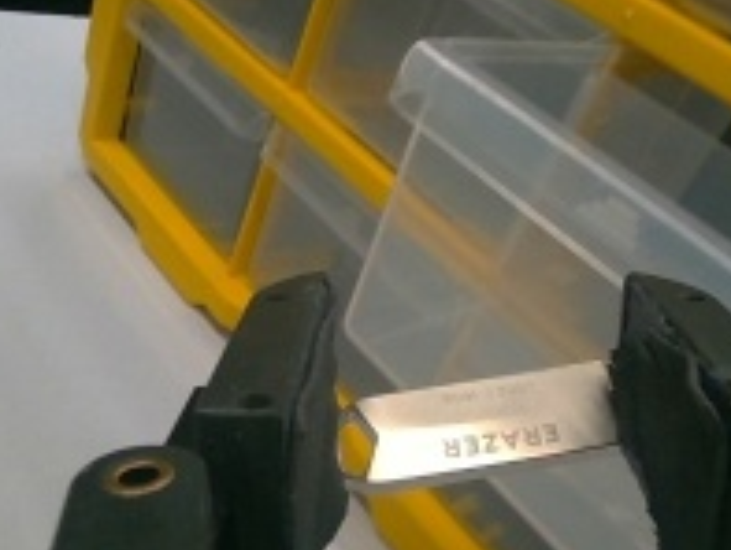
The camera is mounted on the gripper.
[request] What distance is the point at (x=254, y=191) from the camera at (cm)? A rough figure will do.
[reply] 35 cm or so.
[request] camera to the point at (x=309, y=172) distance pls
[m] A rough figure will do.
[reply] Its depth is about 0.32 m.
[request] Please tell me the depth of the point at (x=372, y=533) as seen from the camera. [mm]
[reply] It's 314 mm away.
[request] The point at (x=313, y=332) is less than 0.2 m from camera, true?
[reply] Yep.
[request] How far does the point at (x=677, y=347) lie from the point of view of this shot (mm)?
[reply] 82 mm.
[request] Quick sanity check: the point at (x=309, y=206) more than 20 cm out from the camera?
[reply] Yep.
